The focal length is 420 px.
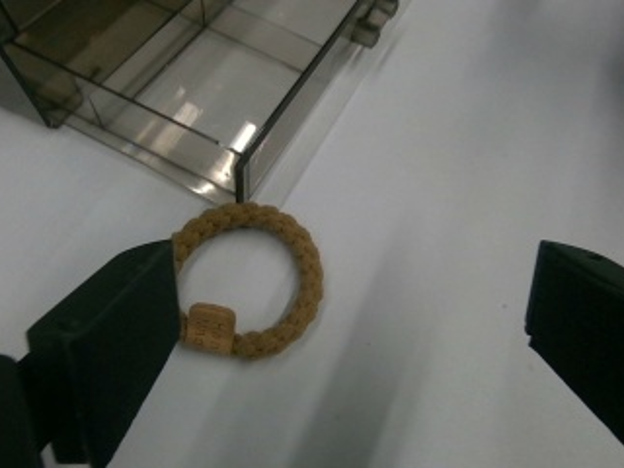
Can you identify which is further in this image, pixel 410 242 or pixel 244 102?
pixel 244 102

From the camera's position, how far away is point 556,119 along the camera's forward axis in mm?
200

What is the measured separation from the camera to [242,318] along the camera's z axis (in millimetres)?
143

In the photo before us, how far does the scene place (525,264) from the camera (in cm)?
16.3

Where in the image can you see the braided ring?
(248, 283)

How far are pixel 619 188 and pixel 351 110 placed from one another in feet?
0.406

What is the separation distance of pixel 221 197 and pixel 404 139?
83 mm

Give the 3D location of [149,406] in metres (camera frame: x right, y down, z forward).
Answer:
(-0.049, 0.052, 0.128)

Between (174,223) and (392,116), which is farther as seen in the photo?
(392,116)

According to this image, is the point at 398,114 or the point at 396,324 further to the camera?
the point at 398,114

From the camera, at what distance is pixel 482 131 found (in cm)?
19.2

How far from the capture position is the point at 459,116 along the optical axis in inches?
7.64

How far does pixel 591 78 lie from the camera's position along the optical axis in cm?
21.6

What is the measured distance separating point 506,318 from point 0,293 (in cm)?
17.3

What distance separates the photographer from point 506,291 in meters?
0.157

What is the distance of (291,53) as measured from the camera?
0.201 m

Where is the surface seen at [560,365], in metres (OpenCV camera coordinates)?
(0.050, 0.027, 0.085)

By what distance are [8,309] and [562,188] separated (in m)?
0.217
